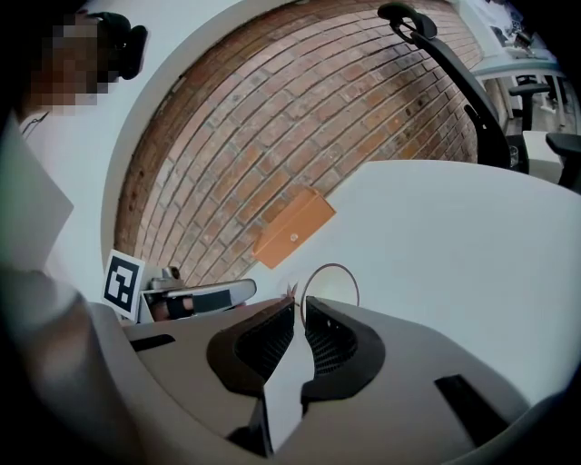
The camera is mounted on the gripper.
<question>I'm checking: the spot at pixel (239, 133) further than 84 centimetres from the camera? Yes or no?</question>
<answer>No.</answer>
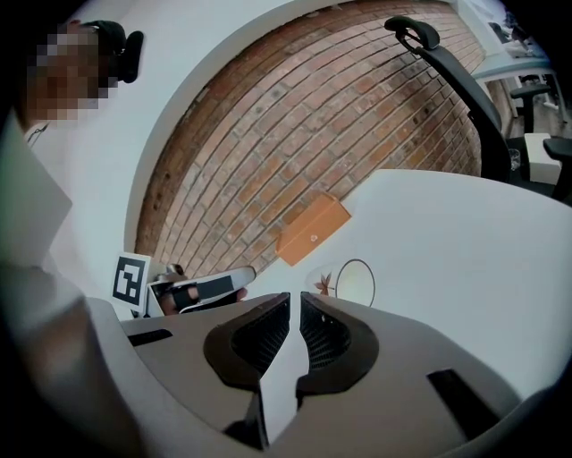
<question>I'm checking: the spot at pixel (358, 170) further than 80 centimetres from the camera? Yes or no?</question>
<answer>No.</answer>
